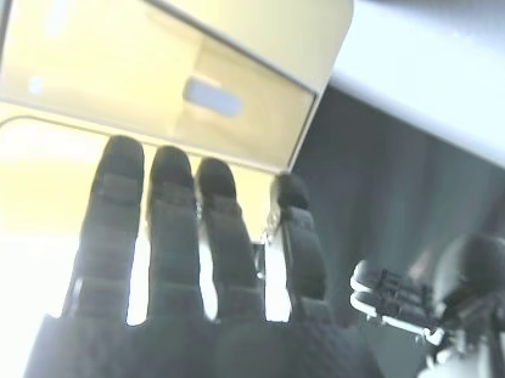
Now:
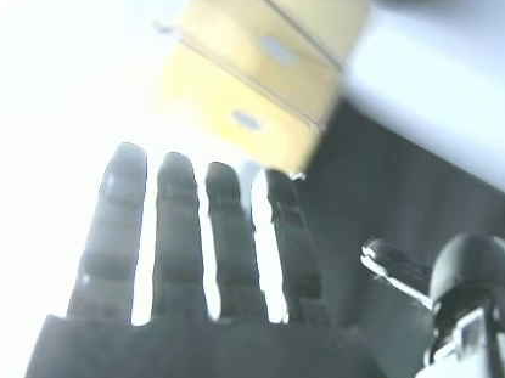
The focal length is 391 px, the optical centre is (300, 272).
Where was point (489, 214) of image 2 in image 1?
[487, 196]
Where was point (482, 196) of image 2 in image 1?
[477, 176]
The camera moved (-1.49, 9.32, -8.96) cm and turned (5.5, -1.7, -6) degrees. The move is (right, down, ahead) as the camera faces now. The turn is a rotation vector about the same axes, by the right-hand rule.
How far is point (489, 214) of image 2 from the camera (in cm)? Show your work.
In image 1: (487, 196)
Lens distortion: small
With the camera's turn undone = (487, 196) rotated by (-5.5, 1.7, 6) degrees = (504, 254)
Shift in y = 254 - 214 = 40 px
Pixels from centre = 254 - 272 = -18 px
Depth = (focal length * move down - pixels from centre * move ahead) / shift = (391 * 9.32 - (-18) * (-8.96)) / 40 = (3644.12 - 161.28) / 40 = 3482.84 / 40 = 87.1 cm
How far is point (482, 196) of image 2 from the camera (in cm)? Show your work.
In image 1: (477, 176)
Lens distortion: small
With the camera's turn undone = (477, 176) rotated by (-5.5, 1.7, 6) degrees = (495, 233)
Shift in y = 233 - 196 = 37 px
Pixels from centre = 233 - 272 = -39 px
Depth = (focal length * move down - pixels from centre * move ahead) / shift = (391 * 9.32 - (-39) * (-8.96)) / 37 = (3644.12 - 349.44) / 37 = 3294.68 / 37 = 89.0 cm
